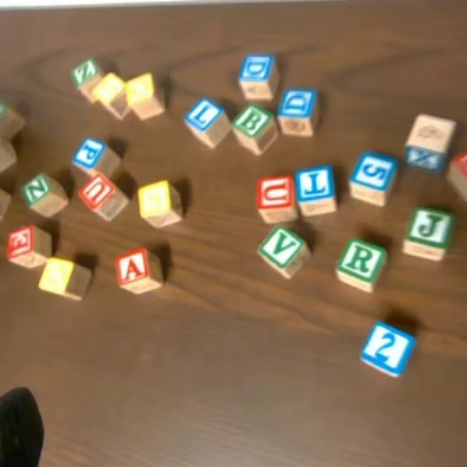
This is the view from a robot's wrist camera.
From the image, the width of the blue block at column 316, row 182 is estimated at 3.1 cm.
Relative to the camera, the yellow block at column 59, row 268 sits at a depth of 42.1 cm.
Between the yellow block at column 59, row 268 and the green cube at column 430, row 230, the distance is 32.7 cm.
